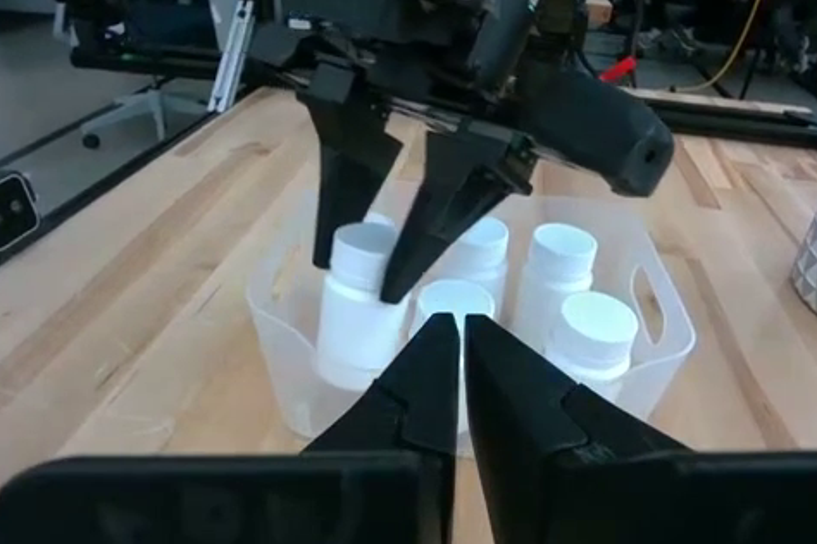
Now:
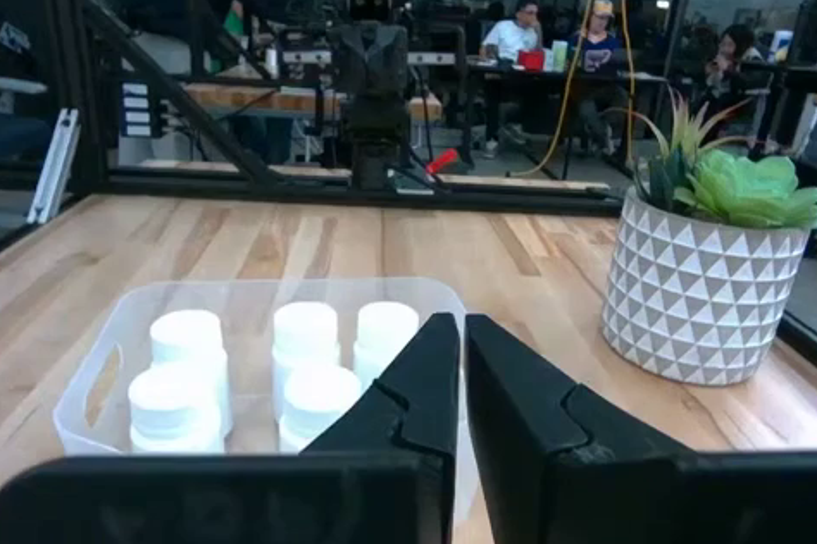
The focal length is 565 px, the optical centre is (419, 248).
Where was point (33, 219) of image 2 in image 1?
[213, 108]
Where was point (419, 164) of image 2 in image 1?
[591, 73]
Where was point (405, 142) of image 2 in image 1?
[577, 47]
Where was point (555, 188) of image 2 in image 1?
[745, 109]
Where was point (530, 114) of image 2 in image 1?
[704, 19]
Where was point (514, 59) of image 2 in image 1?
out of view
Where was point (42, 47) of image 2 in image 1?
out of view
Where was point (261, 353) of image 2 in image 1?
hidden
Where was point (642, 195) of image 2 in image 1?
out of view
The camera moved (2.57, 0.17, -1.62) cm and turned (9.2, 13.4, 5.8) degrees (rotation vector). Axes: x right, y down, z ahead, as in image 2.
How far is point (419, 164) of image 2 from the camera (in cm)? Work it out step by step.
Same point in image 1: (591, 73)
Lens distortion: small
Corrected for the turn = (591, 73) rotated by (-9.2, -13.4, -5.8) degrees = (438, 165)
Shift in x = 438 - 419 = 19 px
Pixels from centre = 438 - 419 = 19 px
Depth = (focal length * move right - pixels from centre * move ahead) / shift = (565 * 2.57 - 19 * (-1.62)) / 19 = (1452.05 - (-30.78)) / 19 = 1482.83 / 19 = 78.0 cm
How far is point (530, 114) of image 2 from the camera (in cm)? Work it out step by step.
Same point in image 1: (704, 19)
Lens distortion: small
Corrected for the turn = (704, 19) rotated by (-9.2, -13.4, -5.8) degrees = (527, 115)
Shift in x = 527 - 530 = -3 px, too small to triangulate
Estimated depth ≈ 437.3 cm
